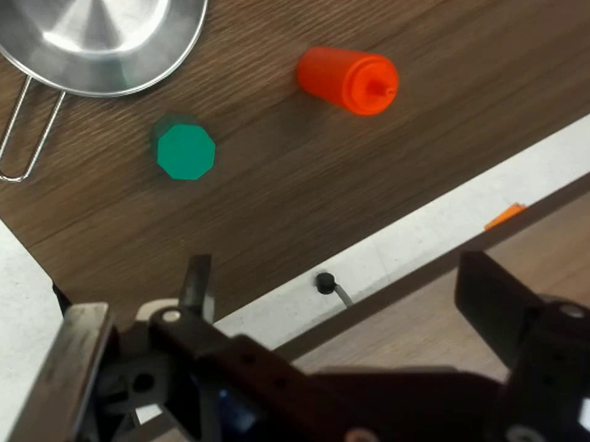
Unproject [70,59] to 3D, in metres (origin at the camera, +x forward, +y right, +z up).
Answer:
(0.273, -0.141, 0.101)

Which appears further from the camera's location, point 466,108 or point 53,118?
point 466,108

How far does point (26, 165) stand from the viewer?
293 millimetres

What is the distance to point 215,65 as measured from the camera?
309 millimetres

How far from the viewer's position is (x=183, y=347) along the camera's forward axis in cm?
9.9

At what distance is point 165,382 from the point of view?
11.3 cm

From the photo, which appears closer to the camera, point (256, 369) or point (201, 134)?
point (256, 369)

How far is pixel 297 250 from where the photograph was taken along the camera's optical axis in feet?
1.276

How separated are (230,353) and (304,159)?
27.8 cm

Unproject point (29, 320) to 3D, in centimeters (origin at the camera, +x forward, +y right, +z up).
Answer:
(105.7, -65.1, -24.6)

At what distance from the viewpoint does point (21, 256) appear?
996 mm

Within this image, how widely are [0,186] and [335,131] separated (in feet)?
0.804

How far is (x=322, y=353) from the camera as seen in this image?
0.434 meters

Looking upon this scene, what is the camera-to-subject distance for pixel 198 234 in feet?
1.158

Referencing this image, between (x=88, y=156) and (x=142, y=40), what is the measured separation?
0.087 m

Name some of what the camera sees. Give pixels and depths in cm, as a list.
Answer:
- green block (185, 151): 28.0 cm

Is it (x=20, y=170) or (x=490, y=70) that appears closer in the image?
(x=20, y=170)

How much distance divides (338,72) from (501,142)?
21.8 centimetres
